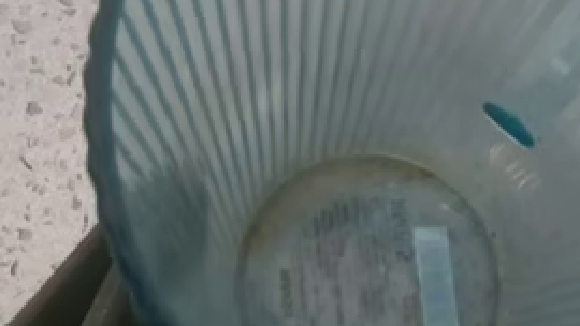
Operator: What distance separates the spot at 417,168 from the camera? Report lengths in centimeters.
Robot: 16.8
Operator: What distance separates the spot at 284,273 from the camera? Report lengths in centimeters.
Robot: 16.1
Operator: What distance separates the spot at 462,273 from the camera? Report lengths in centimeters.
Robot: 16.1
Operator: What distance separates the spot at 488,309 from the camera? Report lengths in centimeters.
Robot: 15.8
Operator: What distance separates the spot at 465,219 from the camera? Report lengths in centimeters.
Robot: 16.5
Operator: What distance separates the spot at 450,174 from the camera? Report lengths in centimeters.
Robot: 16.5
